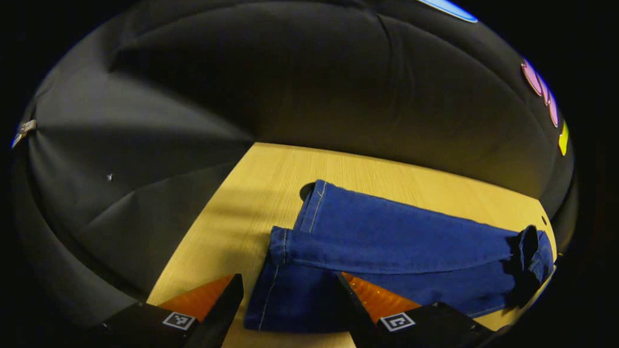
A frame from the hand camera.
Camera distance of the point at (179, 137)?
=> 0.26 m
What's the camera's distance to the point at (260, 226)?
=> 0.20 m
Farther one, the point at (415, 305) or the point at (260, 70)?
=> The point at (260, 70)
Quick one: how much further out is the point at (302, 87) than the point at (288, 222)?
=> 0.03 m
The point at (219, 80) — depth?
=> 0.22 m
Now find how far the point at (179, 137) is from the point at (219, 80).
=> 0.13 m
